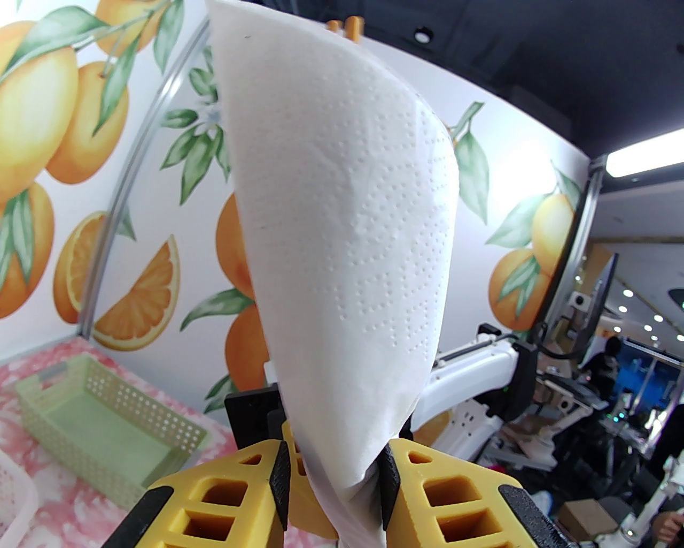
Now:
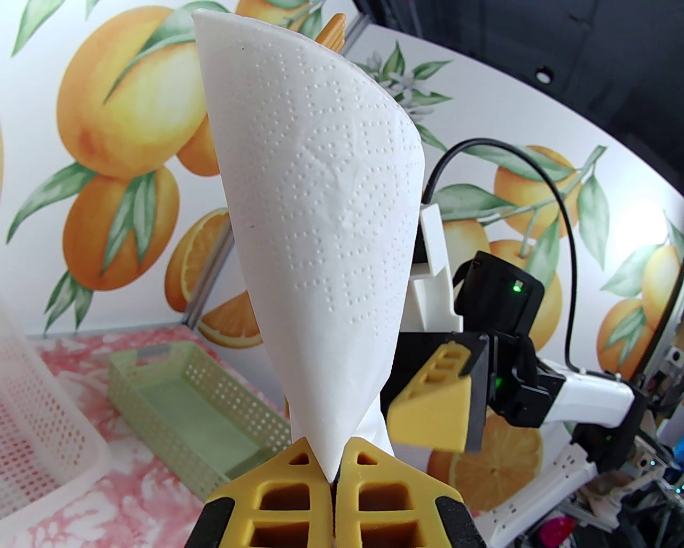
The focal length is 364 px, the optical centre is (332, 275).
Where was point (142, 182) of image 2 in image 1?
[17, 202]
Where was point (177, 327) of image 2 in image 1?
[73, 340]
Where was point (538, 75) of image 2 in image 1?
[417, 35]
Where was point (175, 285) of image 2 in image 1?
[64, 298]
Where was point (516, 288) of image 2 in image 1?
hidden
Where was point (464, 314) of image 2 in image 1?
hidden
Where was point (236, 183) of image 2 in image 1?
moved
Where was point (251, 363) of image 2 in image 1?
[148, 363]
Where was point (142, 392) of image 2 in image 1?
[53, 414]
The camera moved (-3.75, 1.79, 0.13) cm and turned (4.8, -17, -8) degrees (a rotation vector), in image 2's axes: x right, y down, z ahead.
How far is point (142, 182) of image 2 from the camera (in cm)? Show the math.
Match in image 1: (17, 202)
Lens distortion: too large to triangulate
Estimated depth ≈ 56.6 cm
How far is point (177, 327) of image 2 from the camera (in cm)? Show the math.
Match in image 1: (73, 340)
Lens distortion: too large to triangulate
Estimated depth ≈ 82.8 cm
